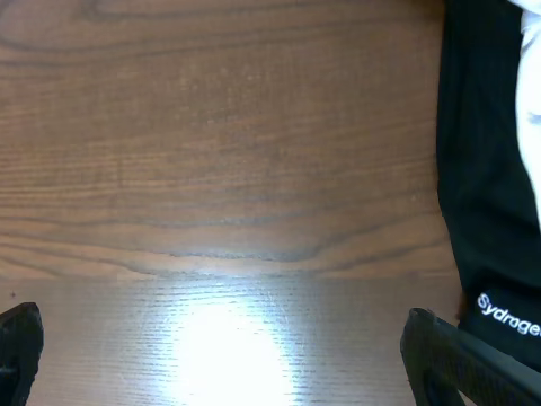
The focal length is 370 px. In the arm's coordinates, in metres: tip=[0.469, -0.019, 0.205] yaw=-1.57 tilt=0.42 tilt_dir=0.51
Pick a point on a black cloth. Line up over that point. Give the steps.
Black cloth: at (520, 316)
Spot straight below the gripper: (278, 228)
Error right in the image: about 0.166 m
Error up in the image: about -0.052 m
Image right, in the arm's axes = (cos(yaw), sin(yaw)) = (cos(-1.57), sin(-1.57)) = (0.001, -1.000)
Image up, in the arm's axes = (-sin(yaw), cos(yaw)) = (1.000, 0.001)
Move = error right * image right + error up * image up = 0.166 * (0.001, -1.000) + (-0.052) * (1.000, 0.001) = (-0.052, -0.166) m
New position = tip + move = (0.469, -0.019) + (-0.052, -0.166) = (0.417, -0.185) m
Length of the move = sqrt((-0.052)^2 + (-0.166)^2) = 0.174 m
Lined up to begin with (within 0.02 m)? 0.174 >= 0.02, so no
